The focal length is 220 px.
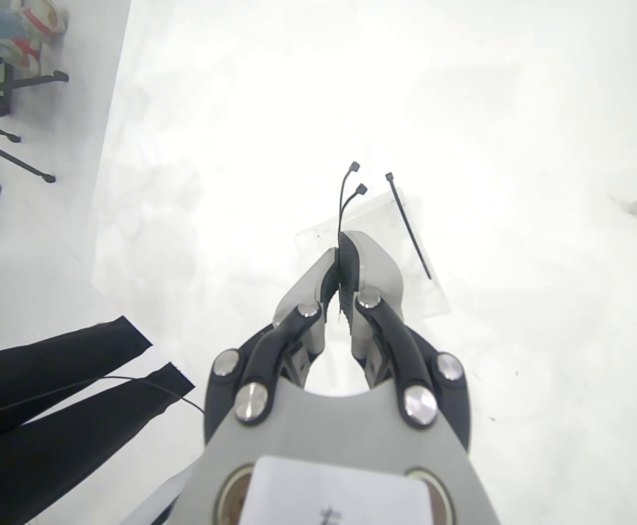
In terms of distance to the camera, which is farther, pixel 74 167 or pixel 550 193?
pixel 74 167

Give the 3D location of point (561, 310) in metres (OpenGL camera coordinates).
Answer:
(0.165, -0.048, -0.163)

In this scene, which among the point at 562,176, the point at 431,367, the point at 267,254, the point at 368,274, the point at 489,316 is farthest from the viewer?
the point at 267,254

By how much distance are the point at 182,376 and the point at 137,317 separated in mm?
600

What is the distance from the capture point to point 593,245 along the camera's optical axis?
152 mm

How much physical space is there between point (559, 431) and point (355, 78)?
331 millimetres

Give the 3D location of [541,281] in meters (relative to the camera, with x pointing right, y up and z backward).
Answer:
(0.152, -0.027, -0.165)

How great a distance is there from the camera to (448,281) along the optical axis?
185mm

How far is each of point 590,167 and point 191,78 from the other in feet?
1.213

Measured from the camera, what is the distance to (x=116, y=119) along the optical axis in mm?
291

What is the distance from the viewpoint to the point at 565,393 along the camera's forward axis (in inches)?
6.67

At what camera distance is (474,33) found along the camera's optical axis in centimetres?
16.0

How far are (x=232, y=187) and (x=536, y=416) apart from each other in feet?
1.139

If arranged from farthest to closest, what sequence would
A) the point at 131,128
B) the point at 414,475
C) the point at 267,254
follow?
the point at 131,128 → the point at 267,254 → the point at 414,475

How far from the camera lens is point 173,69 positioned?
252 millimetres

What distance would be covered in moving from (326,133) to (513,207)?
0.541 ft

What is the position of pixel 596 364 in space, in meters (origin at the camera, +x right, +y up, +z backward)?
(0.189, -0.086, -0.161)

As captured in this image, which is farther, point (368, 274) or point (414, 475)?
point (368, 274)

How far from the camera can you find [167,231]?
0.283 metres

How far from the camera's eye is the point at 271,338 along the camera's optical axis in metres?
0.075

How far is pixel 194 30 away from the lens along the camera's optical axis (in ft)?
0.780

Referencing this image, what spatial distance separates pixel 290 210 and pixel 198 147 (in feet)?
0.456
